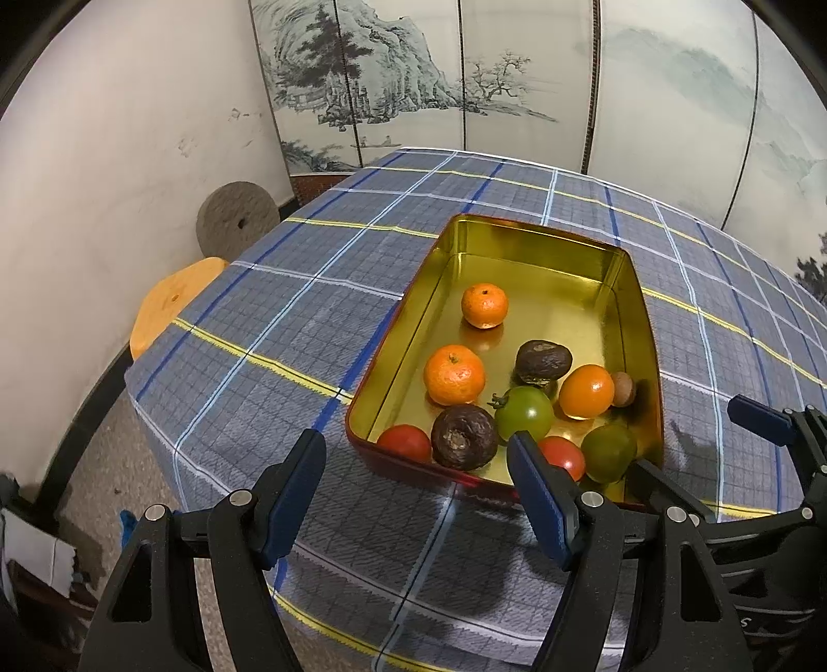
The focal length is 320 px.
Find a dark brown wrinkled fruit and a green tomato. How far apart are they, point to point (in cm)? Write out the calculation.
Dark brown wrinkled fruit: at (463, 432), depth ~ 17.2 cm
Green tomato: at (523, 407), depth ~ 17.3 cm
Offset in the image plane ~ 3.8 cm
Depth offset = 17.3 - 17.2 = 0.1 cm
Straight-line distance = sqrt(offset in the image plane**2 + depth offset**2) = sqrt(3.8**2 + 0.1**2) = 3.8 cm
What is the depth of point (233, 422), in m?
0.21
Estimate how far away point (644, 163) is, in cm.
60.2
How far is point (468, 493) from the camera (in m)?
0.16
